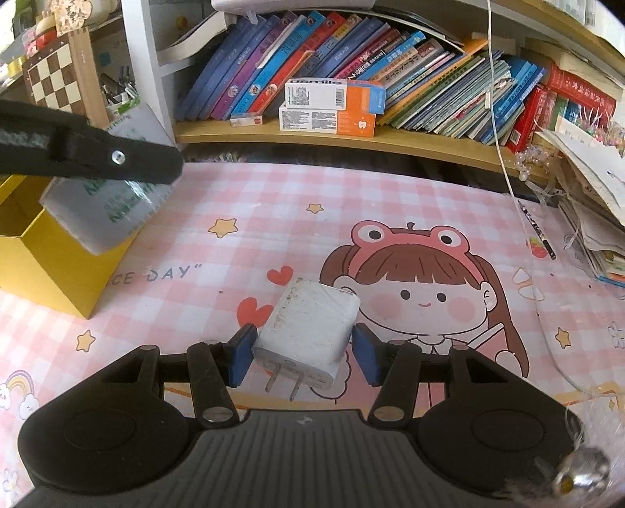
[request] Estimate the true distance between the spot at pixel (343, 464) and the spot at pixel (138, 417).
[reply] 1.7 in
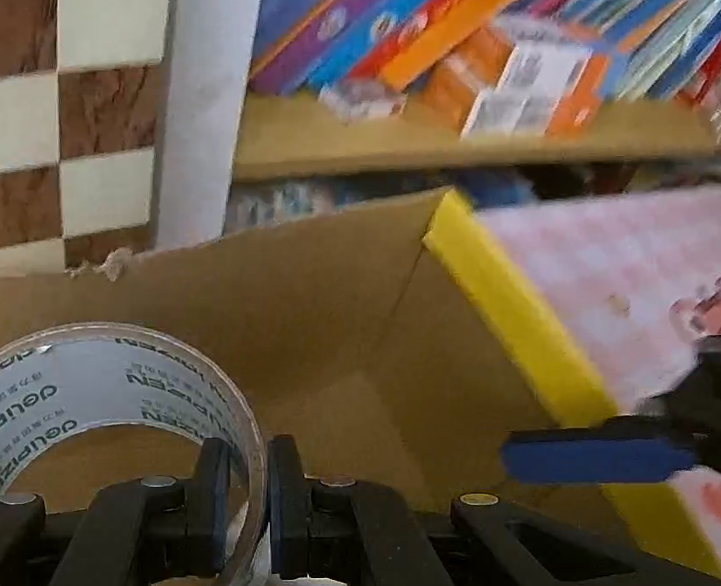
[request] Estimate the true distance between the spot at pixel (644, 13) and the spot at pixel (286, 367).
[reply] 19.0 in
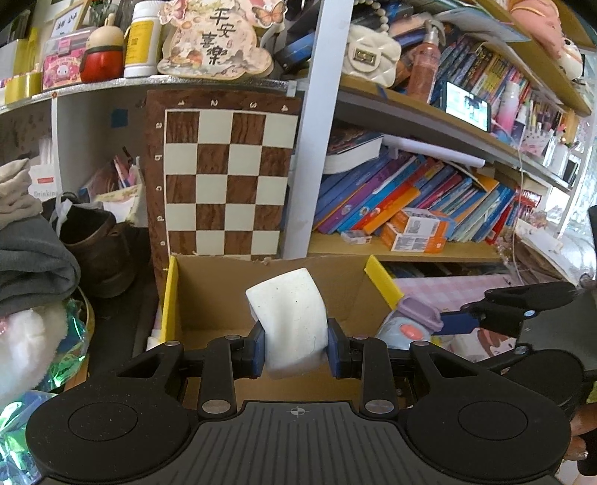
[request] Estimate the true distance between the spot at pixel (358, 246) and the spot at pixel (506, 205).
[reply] 19.8 in
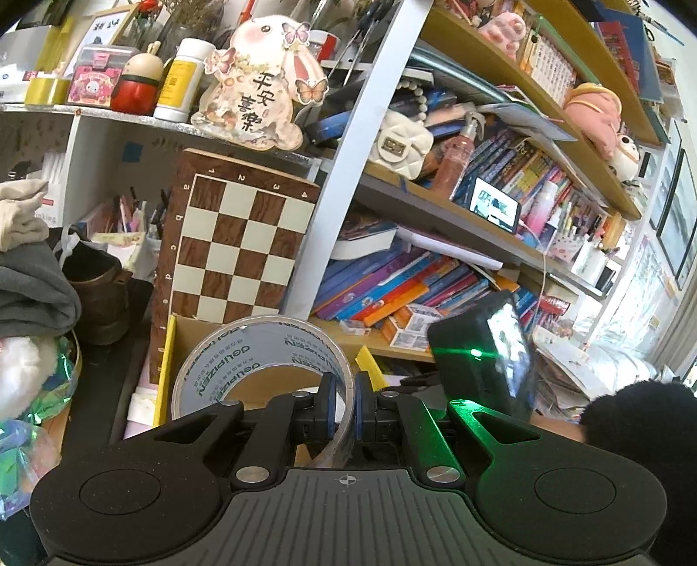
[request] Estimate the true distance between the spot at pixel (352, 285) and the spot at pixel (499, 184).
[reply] 14.5 in
